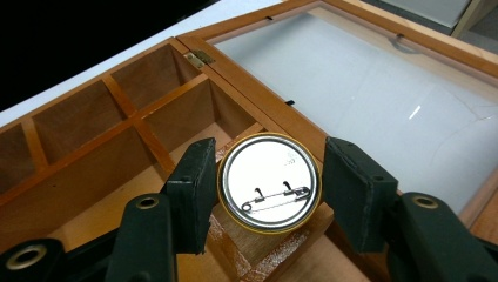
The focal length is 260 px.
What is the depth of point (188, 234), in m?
0.072
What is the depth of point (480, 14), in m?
1.090
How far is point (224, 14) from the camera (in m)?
0.332
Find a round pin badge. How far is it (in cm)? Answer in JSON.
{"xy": [270, 176], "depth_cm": 9.1}
